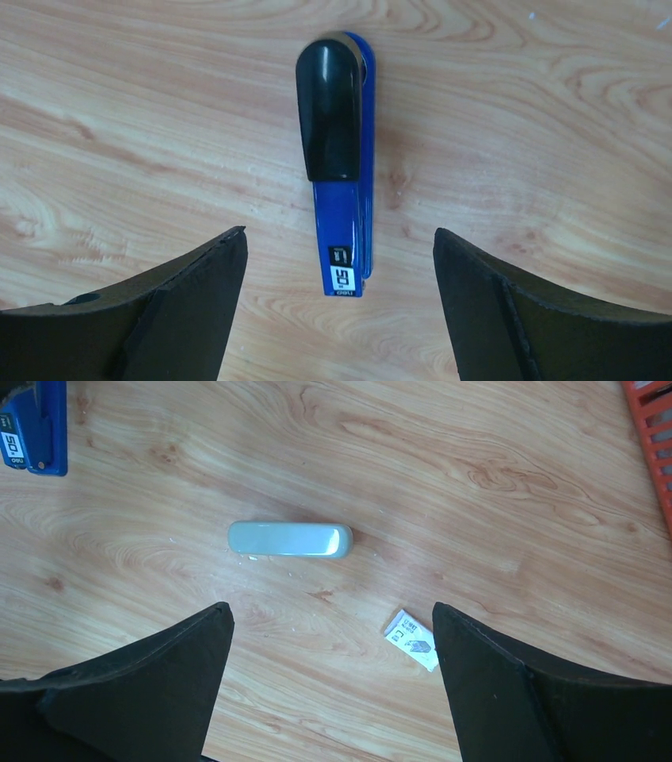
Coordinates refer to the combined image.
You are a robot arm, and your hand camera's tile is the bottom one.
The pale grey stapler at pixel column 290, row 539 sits 14 cm from the gripper's fingertips.
